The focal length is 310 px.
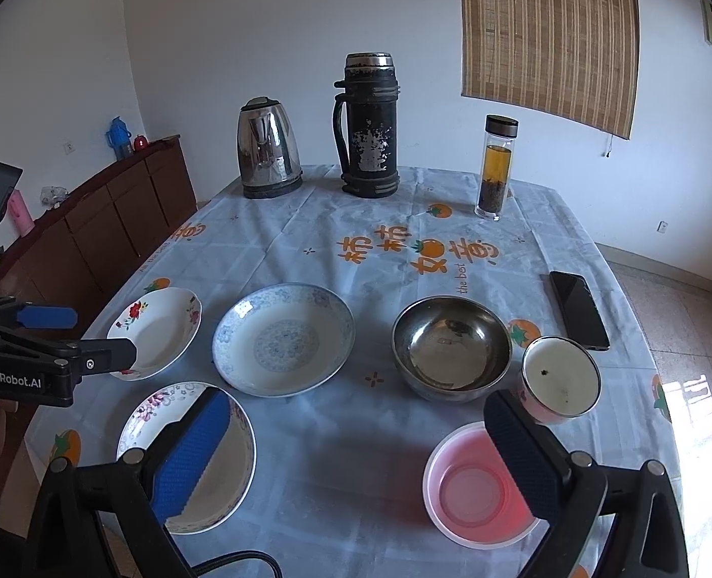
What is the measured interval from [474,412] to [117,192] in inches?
91.24

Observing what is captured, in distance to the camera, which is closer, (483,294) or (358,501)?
(358,501)

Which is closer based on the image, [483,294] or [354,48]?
[483,294]

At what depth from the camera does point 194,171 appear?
2.25 meters

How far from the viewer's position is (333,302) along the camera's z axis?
15.53 inches

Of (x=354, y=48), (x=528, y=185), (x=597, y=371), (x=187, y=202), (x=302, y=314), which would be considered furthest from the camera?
(x=187, y=202)

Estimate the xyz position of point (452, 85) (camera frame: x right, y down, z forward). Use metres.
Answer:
(0.558, -1.189, 1.461)

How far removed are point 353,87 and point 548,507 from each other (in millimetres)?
661

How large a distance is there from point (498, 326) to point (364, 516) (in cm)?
23.7

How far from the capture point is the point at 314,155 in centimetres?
196.2

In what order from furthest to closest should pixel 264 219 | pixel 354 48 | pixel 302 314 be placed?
pixel 354 48
pixel 264 219
pixel 302 314

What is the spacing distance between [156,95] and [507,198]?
2.70 m

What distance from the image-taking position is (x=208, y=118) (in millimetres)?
1899

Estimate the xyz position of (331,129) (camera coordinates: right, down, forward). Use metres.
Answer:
(-0.159, -1.033, 1.817)

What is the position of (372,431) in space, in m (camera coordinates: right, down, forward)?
(0.017, 0.143, 0.288)

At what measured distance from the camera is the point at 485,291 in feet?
1.42

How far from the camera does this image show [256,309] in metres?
0.41

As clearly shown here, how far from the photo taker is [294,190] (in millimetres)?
734

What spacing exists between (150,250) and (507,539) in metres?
2.56

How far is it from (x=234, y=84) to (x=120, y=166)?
1029mm

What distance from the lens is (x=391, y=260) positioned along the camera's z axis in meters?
0.50

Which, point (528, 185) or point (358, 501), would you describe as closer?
point (358, 501)

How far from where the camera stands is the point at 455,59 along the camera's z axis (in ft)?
4.42
